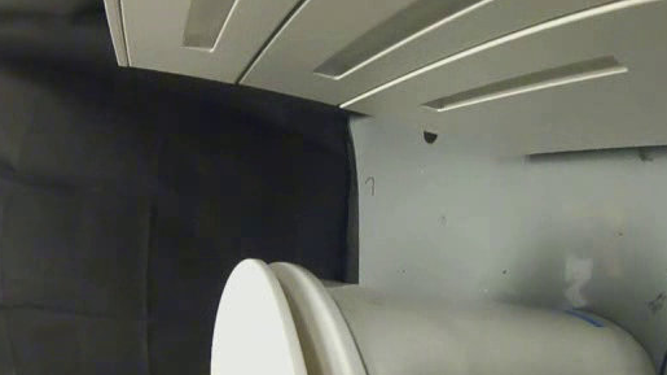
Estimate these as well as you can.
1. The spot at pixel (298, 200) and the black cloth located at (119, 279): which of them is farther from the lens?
the spot at pixel (298, 200)
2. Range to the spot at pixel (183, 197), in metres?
0.998 metres
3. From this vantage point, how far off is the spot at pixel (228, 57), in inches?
13.6 inches
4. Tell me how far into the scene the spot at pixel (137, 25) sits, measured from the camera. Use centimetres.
27.6 centimetres
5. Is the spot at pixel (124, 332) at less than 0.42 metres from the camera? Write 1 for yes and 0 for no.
0
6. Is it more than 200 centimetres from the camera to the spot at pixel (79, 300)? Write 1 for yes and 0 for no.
0
